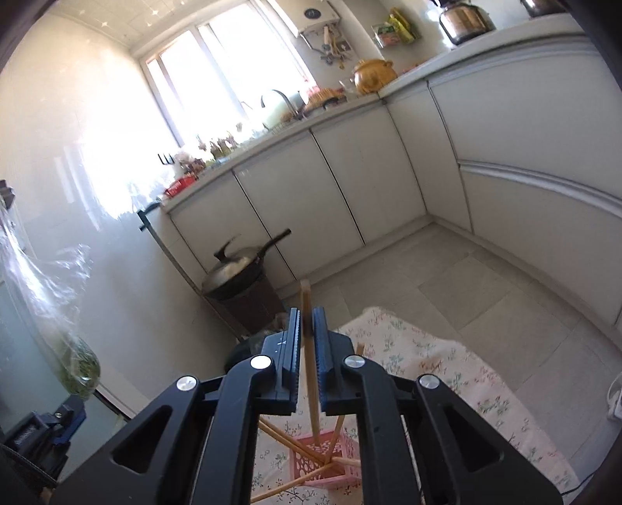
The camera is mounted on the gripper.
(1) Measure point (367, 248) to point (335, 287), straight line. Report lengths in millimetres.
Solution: 270 millimeters
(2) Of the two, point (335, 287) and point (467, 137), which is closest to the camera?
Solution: Point (467, 137)
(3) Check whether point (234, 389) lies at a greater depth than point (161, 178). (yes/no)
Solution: No
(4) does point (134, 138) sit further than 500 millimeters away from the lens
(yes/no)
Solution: Yes
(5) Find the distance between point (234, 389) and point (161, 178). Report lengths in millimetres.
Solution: 1434 millimeters
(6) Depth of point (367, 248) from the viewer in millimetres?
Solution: 1258 millimeters
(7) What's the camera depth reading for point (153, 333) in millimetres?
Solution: 654 millimeters
